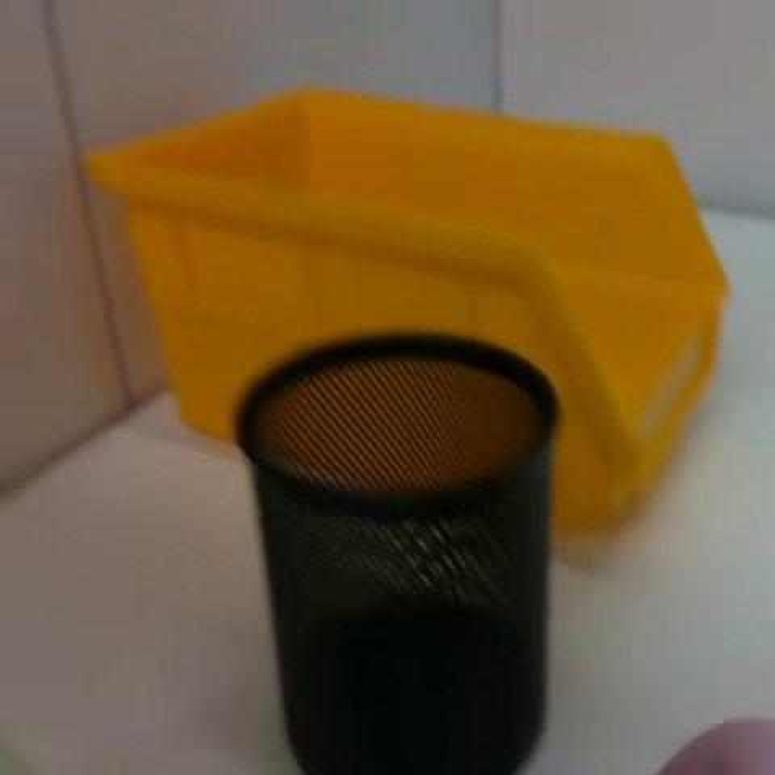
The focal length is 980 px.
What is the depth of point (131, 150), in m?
0.38
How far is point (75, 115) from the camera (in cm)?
38.8
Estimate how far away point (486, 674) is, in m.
0.25
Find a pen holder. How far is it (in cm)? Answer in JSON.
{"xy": [406, 551], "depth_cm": 22.4}
